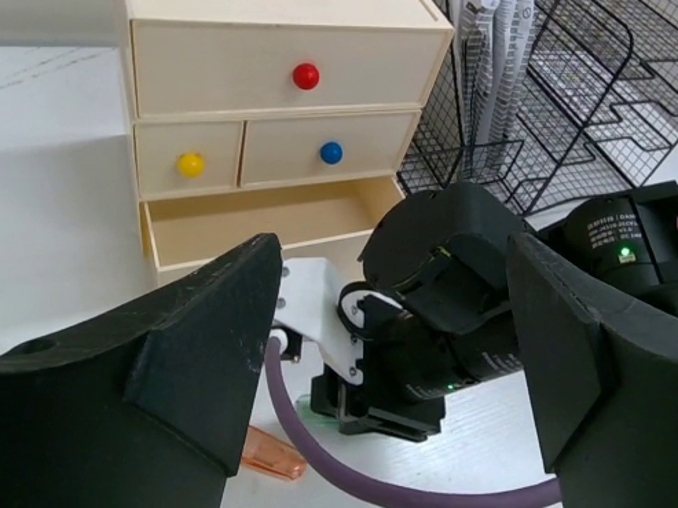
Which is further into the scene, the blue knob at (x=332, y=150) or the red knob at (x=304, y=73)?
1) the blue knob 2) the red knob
1

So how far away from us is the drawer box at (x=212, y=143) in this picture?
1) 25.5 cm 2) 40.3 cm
2

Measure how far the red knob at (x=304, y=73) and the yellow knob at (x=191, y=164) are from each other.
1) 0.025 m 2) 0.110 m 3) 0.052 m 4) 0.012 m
2

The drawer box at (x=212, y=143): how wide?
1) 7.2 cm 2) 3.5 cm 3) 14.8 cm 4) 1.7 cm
1

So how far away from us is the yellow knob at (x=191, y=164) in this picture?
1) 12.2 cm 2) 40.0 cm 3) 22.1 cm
2

